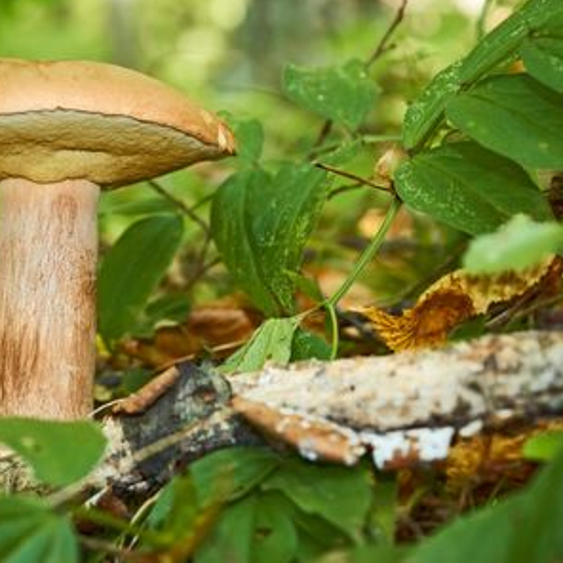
The mushroom stem near (40, 303) has a depth from the camera of 47.5 cm.
The curled dry leaf near (459, 303) has a depth from the camera of 42.3 cm.
The brown mushroom cap has a depth from the camera of 42.6 cm.
